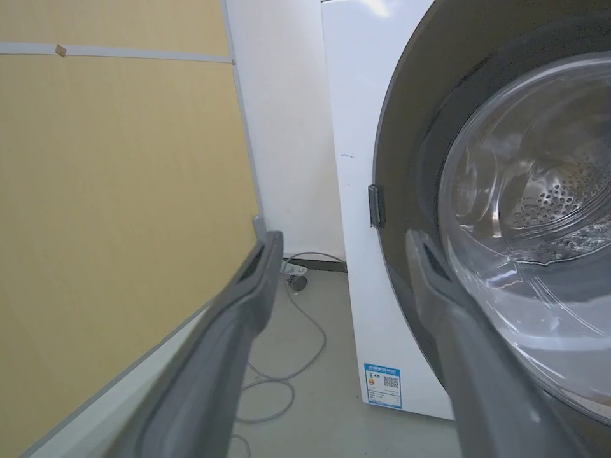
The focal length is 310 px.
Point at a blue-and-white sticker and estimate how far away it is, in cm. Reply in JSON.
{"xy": [383, 380], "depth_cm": 59.2}
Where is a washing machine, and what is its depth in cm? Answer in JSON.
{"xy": [547, 121], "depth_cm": 37.6}
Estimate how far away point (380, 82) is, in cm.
39.2
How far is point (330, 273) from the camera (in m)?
1.197
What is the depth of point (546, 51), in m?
0.314
